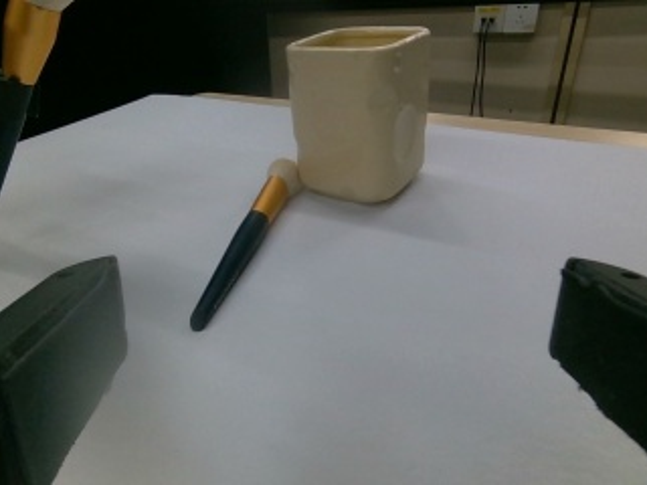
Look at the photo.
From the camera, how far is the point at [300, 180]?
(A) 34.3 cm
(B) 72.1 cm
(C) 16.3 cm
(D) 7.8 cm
(A)
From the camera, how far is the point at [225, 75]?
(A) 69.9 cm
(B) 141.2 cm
(B)
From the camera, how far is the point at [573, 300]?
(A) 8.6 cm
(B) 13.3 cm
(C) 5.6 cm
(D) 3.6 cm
(A)
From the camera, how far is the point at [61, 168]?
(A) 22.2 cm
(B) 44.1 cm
(B)
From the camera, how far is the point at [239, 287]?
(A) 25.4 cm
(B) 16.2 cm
(A)
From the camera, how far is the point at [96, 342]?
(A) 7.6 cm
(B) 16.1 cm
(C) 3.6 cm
(A)
